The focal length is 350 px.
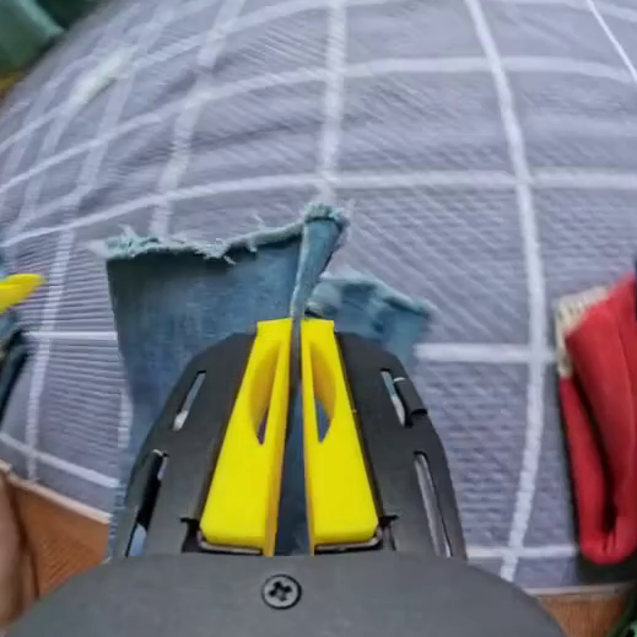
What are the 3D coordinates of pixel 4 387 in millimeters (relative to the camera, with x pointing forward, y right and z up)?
(362, -447, -94)

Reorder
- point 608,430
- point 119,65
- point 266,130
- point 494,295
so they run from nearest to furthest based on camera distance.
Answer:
point 608,430 → point 494,295 → point 266,130 → point 119,65

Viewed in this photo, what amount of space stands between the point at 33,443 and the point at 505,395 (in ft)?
1.78

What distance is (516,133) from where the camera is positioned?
0.27 meters

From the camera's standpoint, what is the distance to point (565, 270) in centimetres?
23.4

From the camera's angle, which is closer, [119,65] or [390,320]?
[390,320]

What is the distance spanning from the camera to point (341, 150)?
0.31m

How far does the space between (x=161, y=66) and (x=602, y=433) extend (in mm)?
703

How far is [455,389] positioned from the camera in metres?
0.24

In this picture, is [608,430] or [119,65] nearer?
[608,430]

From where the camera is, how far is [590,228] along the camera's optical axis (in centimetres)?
23.1

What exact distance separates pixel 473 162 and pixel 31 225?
62.9 centimetres

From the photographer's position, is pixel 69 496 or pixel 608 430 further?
pixel 69 496

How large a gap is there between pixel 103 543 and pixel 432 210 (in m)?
0.48

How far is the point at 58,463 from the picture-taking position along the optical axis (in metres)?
0.33

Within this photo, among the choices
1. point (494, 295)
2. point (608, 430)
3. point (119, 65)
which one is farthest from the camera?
point (119, 65)

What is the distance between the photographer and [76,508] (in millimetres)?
310

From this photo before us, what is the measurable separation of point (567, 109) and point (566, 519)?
0.36 m

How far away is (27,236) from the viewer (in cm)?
43.5

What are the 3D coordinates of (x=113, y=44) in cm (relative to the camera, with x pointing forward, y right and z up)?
(52.2, -43.1, 58.9)

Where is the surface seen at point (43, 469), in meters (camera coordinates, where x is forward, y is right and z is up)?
(0.335, -0.356, -0.192)

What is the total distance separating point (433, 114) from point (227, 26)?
1.228 ft

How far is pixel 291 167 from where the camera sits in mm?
323
